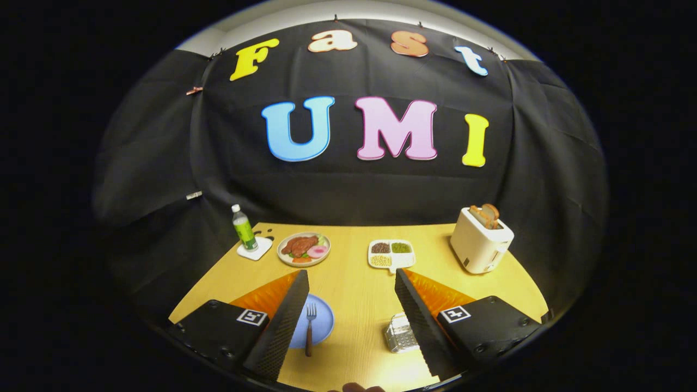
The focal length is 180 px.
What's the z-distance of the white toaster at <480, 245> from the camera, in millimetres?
390
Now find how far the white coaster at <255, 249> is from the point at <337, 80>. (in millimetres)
845
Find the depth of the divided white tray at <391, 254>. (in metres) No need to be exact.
0.57
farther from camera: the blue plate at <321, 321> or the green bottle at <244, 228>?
green bottle
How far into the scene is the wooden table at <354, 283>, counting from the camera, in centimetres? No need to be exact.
47
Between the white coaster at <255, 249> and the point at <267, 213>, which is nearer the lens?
white coaster at <255, 249>
